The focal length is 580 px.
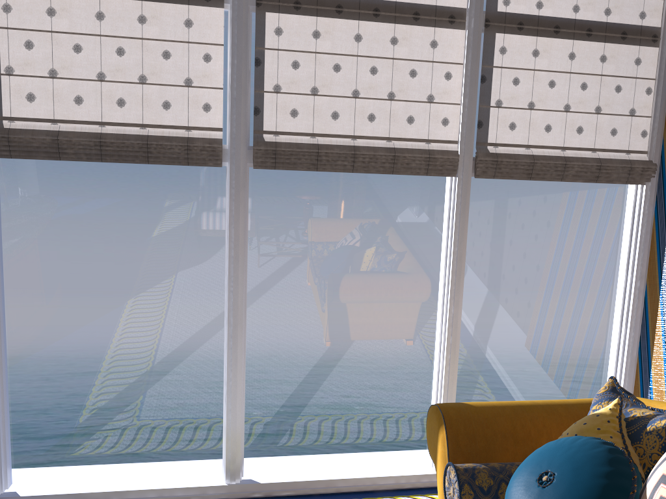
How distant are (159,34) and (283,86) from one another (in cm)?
79

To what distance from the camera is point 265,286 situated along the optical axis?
25.2 meters

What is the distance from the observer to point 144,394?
23475 mm

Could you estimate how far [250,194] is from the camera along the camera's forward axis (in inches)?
1014

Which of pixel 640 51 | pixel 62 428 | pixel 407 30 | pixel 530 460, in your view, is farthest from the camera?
pixel 62 428

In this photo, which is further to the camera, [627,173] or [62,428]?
[62,428]

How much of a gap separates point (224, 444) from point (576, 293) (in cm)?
2593

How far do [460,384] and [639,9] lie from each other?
24.2 m

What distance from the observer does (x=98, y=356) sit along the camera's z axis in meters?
22.7

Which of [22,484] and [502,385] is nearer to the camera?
[22,484]

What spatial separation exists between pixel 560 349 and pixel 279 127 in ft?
85.6

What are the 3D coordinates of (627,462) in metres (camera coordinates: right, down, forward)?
(0.86, 0.63, 1.76)

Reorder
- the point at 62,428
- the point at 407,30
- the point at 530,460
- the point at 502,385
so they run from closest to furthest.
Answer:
1. the point at 530,460
2. the point at 407,30
3. the point at 62,428
4. the point at 502,385

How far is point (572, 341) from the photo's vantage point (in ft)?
88.5

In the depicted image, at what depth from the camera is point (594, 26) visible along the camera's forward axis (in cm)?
392

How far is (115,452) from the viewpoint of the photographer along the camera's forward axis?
2324cm

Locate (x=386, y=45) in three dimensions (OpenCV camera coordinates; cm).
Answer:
(26, -135, 369)

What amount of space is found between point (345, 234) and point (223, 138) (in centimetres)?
706

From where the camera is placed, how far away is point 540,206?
27552 millimetres

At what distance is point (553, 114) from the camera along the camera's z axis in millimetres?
3957

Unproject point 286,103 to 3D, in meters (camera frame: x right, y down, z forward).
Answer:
(-0.37, -0.96, 3.64)

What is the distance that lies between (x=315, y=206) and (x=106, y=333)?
406 inches

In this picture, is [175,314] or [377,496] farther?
[175,314]
